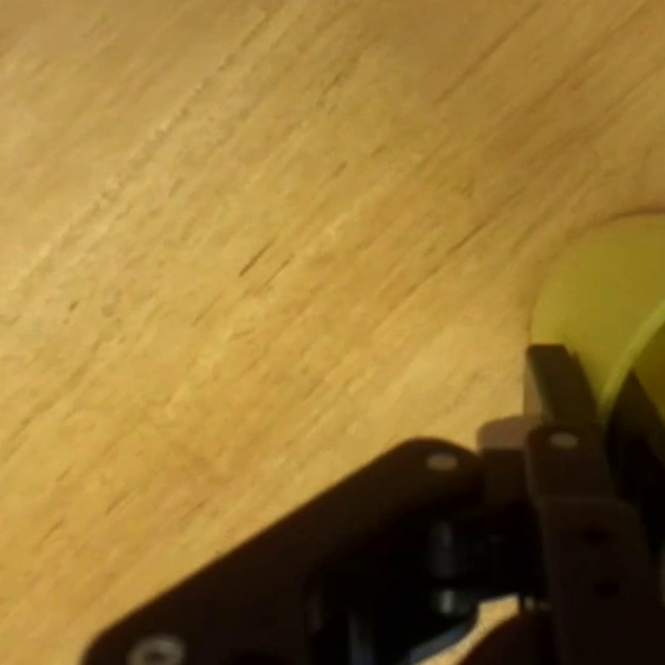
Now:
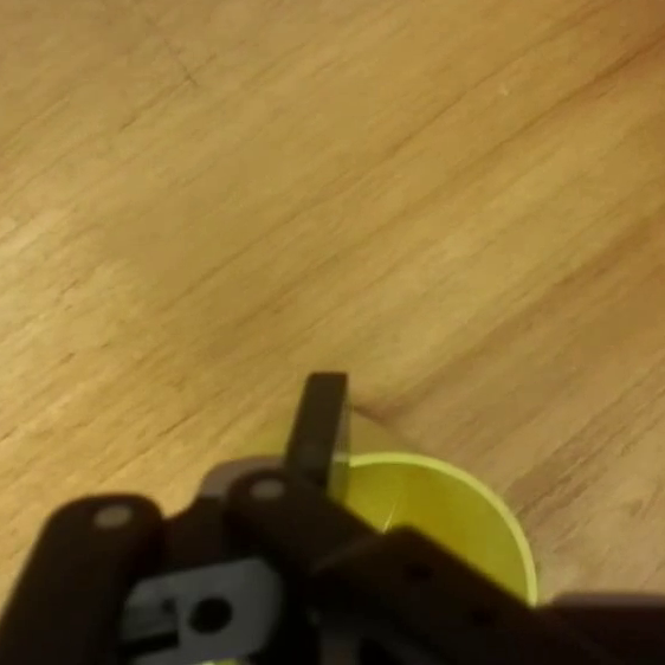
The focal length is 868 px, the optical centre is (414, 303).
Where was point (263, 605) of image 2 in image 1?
on the gripper
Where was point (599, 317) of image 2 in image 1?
out of view
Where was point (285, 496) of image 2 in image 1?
on the gripper
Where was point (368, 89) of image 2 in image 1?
out of view
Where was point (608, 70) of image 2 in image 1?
out of view
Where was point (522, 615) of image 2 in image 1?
on the gripper
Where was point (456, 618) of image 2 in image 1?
on the gripper
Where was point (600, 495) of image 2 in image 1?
out of view
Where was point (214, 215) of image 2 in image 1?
out of view
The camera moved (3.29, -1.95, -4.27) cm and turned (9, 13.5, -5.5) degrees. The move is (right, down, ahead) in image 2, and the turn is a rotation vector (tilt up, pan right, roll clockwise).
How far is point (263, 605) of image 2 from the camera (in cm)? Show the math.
In image 1: it moves with the camera, so can't triangulate
Depth by eye ~ 11.6 cm
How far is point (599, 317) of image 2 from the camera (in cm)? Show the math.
In image 1: out of view, so can't triangulate
Depth by eye ~ 29.1 cm
